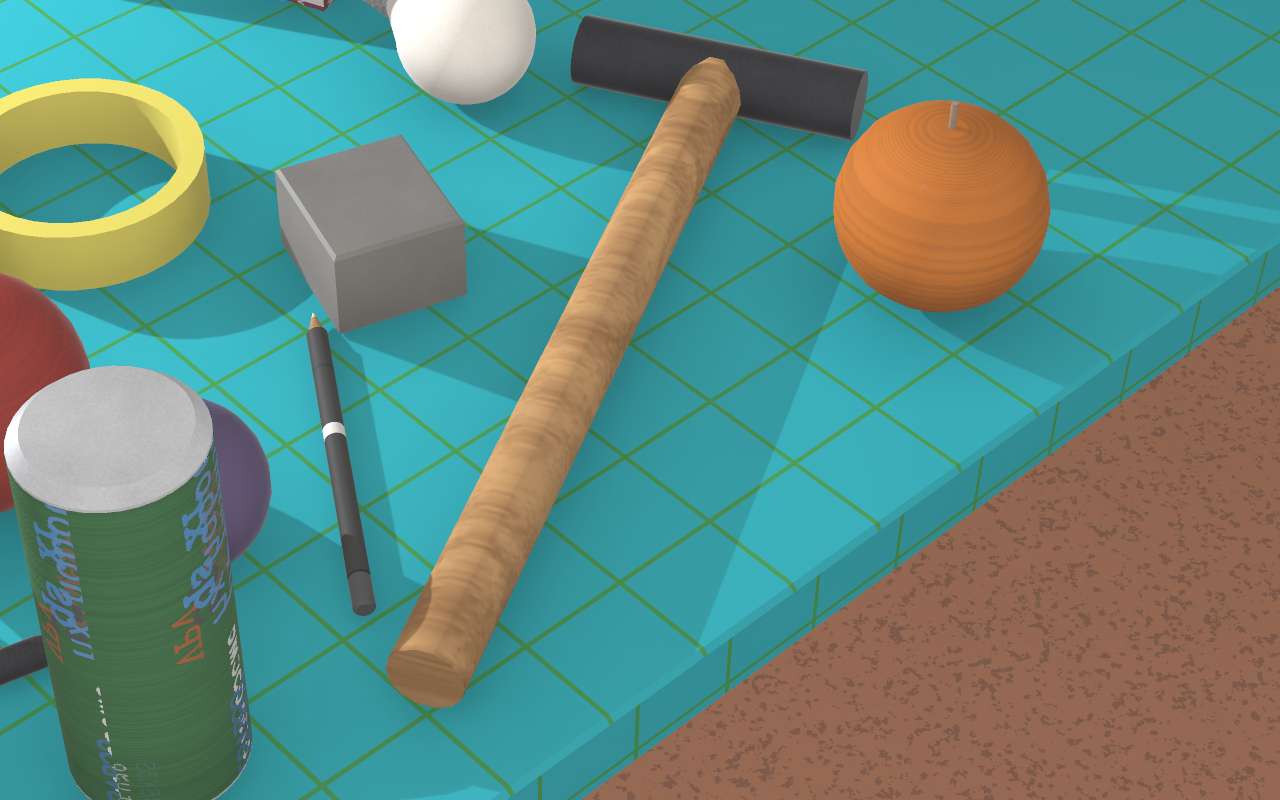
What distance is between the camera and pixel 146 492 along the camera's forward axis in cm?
64.0

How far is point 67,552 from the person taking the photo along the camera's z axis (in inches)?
25.57

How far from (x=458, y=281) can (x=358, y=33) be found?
0.543 feet

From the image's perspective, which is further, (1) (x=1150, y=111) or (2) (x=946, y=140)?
(1) (x=1150, y=111)

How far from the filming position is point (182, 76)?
0.985m

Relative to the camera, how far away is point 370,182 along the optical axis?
0.884m

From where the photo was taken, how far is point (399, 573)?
0.799 meters

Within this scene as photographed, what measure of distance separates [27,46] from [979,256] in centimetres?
39.1

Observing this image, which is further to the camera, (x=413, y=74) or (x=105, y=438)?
(x=413, y=74)

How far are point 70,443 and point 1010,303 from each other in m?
0.376

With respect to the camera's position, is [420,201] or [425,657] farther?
[420,201]

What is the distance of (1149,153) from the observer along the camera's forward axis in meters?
0.964

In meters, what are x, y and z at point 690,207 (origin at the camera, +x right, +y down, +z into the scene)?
(0.018, -0.069, 0.912)

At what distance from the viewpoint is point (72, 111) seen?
942 mm

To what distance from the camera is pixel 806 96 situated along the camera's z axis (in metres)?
0.950

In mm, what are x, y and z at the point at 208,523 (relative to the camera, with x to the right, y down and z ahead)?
(-112, 32, 664)

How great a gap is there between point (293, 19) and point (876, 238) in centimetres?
28.4

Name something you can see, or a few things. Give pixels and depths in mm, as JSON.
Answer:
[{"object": "block", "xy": [371, 233], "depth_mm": 864}]
